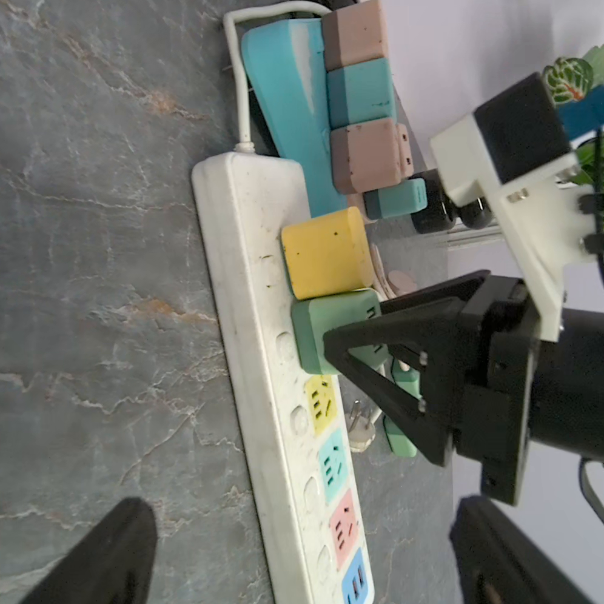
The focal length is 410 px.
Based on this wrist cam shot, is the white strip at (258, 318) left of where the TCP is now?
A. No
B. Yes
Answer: B
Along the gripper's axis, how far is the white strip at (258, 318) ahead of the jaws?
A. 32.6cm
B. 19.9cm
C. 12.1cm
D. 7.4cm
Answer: C
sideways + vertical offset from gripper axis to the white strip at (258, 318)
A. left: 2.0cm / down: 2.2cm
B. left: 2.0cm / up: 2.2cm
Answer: A
